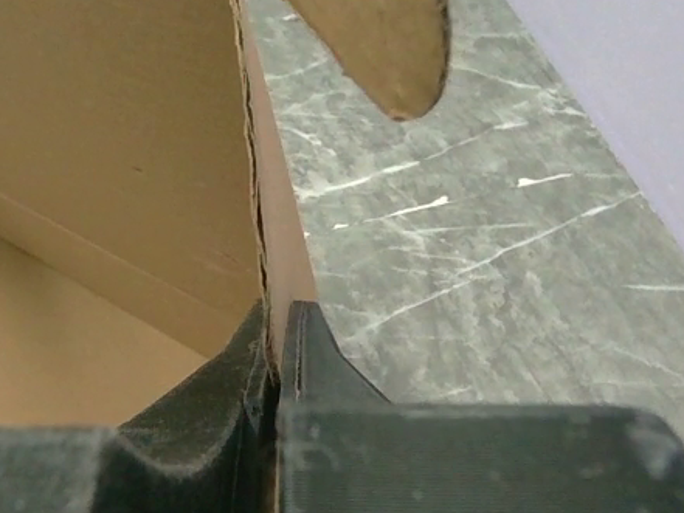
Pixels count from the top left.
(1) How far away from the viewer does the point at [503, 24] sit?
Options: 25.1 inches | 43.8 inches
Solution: 25.1 inches
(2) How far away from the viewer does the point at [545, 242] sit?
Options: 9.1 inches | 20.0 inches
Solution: 20.0 inches
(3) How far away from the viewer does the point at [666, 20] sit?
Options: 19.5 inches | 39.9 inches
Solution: 19.5 inches
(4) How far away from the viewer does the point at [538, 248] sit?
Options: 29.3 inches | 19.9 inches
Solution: 19.9 inches
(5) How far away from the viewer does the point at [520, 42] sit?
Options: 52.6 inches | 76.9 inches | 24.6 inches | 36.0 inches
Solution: 24.6 inches
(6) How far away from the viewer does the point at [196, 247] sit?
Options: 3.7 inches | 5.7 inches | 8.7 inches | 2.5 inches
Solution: 8.7 inches
